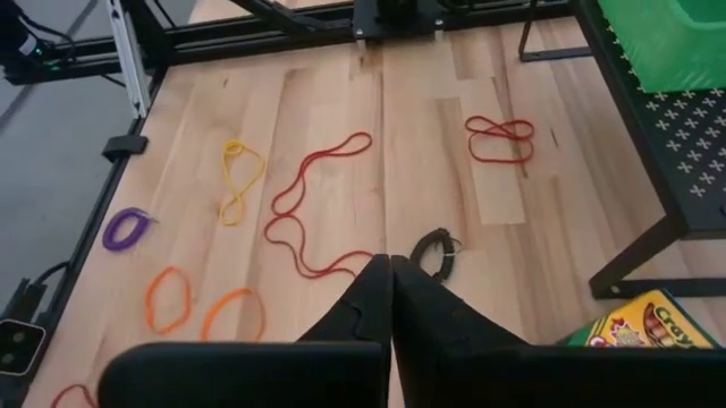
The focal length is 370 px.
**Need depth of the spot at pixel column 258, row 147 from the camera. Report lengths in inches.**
17.7 inches

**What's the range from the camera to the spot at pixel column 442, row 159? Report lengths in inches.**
15.7 inches

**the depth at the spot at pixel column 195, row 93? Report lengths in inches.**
20.6 inches

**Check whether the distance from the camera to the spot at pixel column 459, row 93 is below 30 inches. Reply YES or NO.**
YES

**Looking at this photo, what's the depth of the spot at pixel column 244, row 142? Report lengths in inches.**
18.1 inches

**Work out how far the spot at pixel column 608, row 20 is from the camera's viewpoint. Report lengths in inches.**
10.7 inches

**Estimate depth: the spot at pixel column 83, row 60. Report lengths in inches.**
23.0 inches

